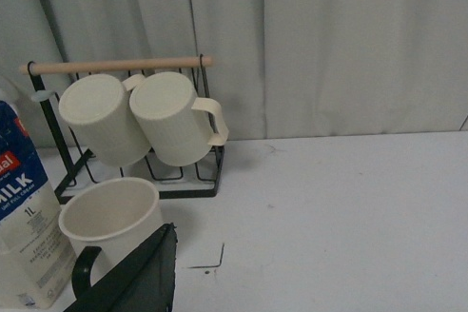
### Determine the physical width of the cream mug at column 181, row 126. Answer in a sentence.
The width of the cream mug at column 181, row 126 is 0.088m.

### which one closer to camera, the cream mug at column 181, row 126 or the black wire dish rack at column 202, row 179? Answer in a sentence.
Checking the cream mug at column 181, row 126 against the black wire dish rack at column 202, row 179, the one with less depth is the cream mug.

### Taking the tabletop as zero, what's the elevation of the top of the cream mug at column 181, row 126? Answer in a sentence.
The top of the cream mug at column 181, row 126 is 0.169m above the tabletop.

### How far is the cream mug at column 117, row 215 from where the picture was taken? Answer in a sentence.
The distance from the camera to the cream mug at column 117, row 215 comes out to 0.430m.

